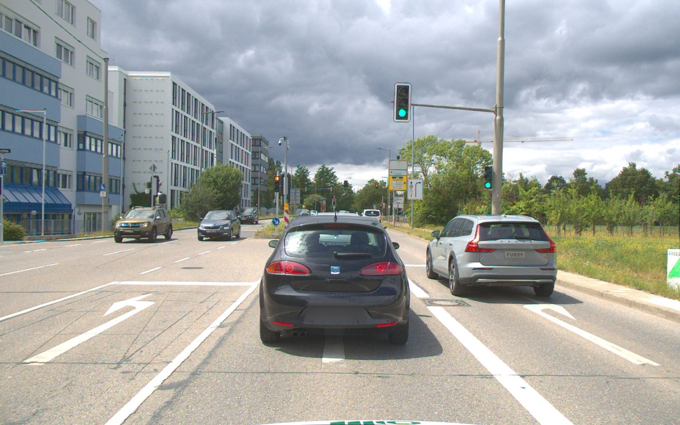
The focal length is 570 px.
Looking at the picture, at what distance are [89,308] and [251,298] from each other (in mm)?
2615

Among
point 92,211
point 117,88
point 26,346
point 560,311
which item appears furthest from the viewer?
point 117,88

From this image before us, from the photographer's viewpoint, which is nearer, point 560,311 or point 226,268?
point 560,311

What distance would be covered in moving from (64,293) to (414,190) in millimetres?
37267

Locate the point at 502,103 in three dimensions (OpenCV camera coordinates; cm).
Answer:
(608, -388, 2217)

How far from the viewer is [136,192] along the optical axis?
77204 mm

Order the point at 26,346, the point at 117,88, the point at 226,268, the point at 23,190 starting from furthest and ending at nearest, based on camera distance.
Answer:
the point at 117,88 > the point at 23,190 > the point at 226,268 > the point at 26,346

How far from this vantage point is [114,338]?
678cm

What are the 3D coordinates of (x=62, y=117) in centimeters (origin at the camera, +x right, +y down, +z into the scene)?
(-2536, -783, 5130)

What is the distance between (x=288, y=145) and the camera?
3880 centimetres

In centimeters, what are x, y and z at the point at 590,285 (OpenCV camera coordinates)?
(481, 143, 1123)

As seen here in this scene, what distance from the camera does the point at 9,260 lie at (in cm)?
1786

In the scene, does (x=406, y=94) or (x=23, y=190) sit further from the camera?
(x=23, y=190)

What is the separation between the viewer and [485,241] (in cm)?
1002

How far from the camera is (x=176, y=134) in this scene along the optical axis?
79.5 meters

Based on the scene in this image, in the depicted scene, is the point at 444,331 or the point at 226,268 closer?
the point at 444,331

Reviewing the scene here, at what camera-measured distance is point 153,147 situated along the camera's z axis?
253 feet

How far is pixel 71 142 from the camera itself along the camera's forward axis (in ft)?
176

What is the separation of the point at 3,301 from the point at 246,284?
430 cm

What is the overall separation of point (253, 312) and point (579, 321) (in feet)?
15.6

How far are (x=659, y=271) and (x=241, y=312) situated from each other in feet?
25.5

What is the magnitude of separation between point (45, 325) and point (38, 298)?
9.49ft

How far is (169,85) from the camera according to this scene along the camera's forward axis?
7726 cm
